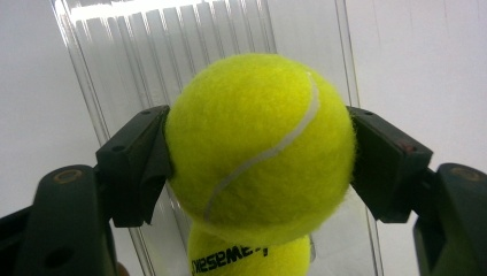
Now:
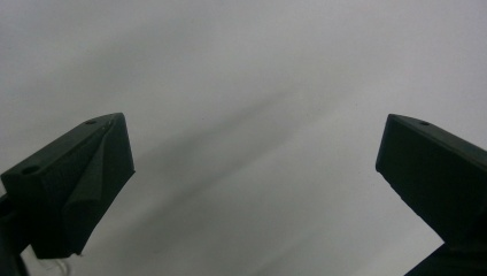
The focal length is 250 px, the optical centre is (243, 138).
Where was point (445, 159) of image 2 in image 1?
on the gripper
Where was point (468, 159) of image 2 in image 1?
on the gripper
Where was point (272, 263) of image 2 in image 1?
out of view
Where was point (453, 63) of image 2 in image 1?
out of view
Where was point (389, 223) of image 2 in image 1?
out of view
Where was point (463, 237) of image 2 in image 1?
on the gripper
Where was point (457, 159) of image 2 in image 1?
on the gripper
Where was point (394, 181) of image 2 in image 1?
on the gripper
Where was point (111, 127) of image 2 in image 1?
on the gripper
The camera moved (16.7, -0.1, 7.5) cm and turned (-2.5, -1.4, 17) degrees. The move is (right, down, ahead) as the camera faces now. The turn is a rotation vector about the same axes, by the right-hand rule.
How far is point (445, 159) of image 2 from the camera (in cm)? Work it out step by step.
Same point in image 1: it moves with the camera, so can't triangulate
Depth ≈ 6.7 cm
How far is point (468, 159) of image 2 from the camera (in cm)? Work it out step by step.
Same point in image 1: it moves with the camera, so can't triangulate
Depth ≈ 6.1 cm
